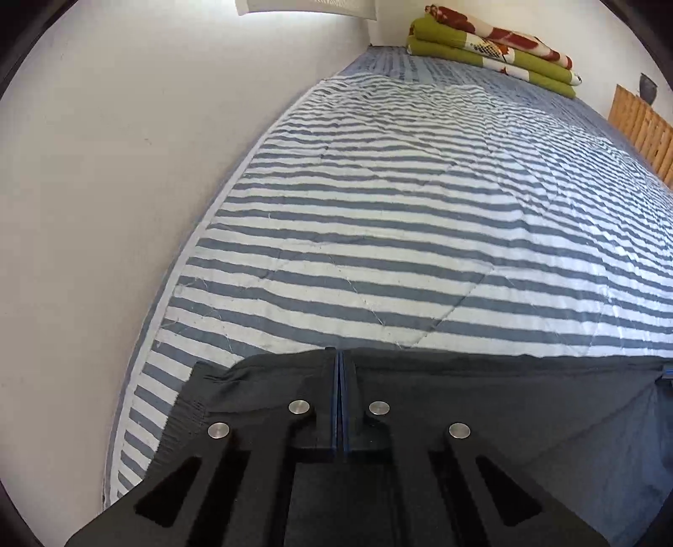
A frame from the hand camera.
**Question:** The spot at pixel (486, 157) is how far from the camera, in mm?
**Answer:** 314 mm

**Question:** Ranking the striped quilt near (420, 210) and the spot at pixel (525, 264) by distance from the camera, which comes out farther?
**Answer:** the striped quilt near (420, 210)

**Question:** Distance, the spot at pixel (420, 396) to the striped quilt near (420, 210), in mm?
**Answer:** 191 mm

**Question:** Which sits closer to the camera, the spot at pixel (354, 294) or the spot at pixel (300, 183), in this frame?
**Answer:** the spot at pixel (354, 294)

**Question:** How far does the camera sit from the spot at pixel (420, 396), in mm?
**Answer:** 160 mm

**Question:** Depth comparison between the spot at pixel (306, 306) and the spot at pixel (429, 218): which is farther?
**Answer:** the spot at pixel (429, 218)

